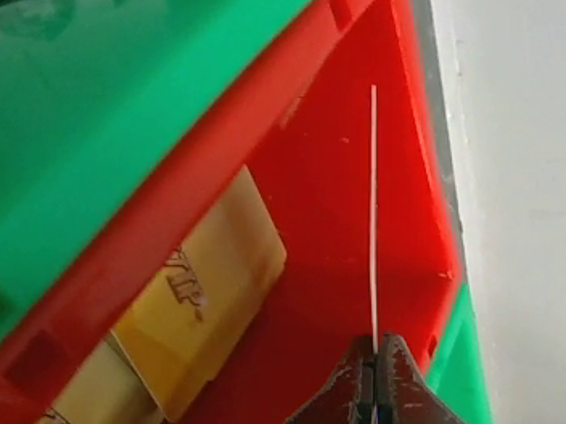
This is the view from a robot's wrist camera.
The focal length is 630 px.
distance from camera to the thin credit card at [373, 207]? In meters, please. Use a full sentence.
Seen from the camera, the thin credit card at [373, 207] lies at a depth of 0.196 m.
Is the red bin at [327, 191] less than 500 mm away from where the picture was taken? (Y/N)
Y.
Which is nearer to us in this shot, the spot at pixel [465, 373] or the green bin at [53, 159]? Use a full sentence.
Between the green bin at [53, 159] and the spot at pixel [465, 373], the nearer to the camera turns out to be the green bin at [53, 159].
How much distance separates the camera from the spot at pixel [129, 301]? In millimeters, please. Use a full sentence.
The camera sees the spot at pixel [129, 301] at a depth of 87 mm.
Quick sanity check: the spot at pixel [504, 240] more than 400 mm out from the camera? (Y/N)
Y.
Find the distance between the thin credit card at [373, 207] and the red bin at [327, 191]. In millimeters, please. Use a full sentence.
The 3D distance between the thin credit card at [373, 207] and the red bin at [327, 191] comes to 17 mm.
